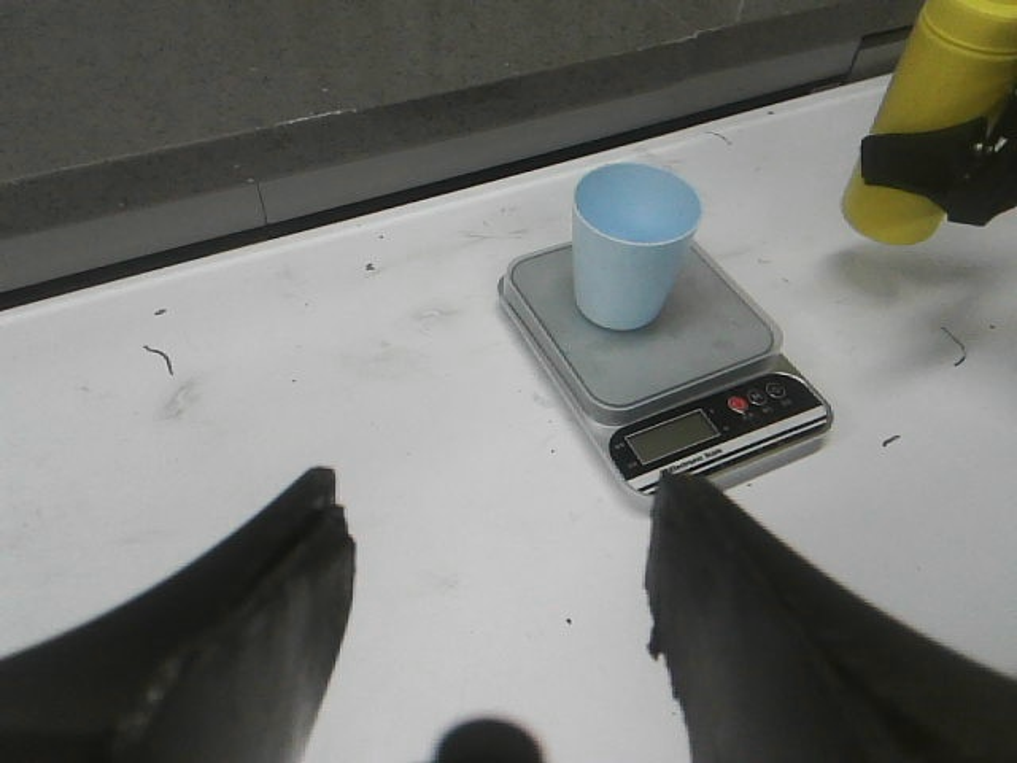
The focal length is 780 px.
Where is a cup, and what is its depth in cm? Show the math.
Pixel: (638, 213)
Endpoints: (636, 164), (636, 328)
Span in the image = 328 - 164 = 164 px
Actual span ≈ 10.0 cm
Distance = focal length · actual span / span in the image = 780 · 10.0 / 164 = 47.6 cm
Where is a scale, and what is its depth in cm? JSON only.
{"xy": [696, 393], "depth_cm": 47.7}
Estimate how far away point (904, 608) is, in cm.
41.5
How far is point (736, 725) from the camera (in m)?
0.089
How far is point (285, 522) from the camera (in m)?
0.098
